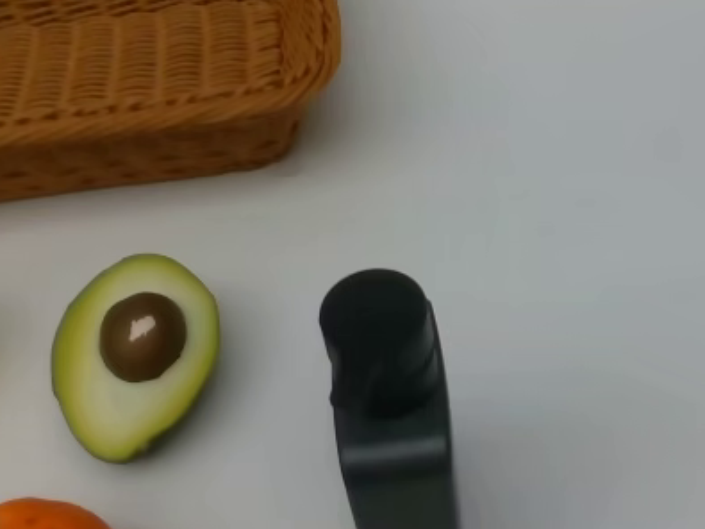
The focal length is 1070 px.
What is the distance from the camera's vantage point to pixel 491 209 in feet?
1.708

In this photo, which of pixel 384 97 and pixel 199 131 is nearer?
pixel 199 131

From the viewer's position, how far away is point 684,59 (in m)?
0.579

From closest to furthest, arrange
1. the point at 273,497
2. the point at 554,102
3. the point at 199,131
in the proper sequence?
the point at 273,497, the point at 199,131, the point at 554,102

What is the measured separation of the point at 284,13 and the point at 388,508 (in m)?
0.360

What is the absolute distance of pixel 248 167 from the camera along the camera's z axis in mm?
555

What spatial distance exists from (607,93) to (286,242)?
0.626 ft

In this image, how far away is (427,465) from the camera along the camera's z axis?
315 millimetres

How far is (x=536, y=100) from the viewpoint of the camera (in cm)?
57.1

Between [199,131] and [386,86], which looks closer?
[199,131]

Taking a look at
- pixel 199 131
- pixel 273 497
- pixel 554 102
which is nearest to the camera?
pixel 273 497

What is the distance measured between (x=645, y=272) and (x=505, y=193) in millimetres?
82

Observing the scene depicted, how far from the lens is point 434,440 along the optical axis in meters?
0.314

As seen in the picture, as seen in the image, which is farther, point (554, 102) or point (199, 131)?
point (554, 102)

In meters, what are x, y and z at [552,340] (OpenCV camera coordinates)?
(0.087, 0.033, 0.463)

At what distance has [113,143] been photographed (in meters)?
0.516

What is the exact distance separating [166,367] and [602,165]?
0.238 m

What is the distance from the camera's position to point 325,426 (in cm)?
44.9

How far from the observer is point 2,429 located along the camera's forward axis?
0.467m

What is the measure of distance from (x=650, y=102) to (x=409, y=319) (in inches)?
12.12

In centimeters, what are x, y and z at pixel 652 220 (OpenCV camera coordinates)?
(14.1, -2.1, 50.3)

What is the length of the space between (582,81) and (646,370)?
193 millimetres

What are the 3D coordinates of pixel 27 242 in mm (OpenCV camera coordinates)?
(-160, -11, 542)
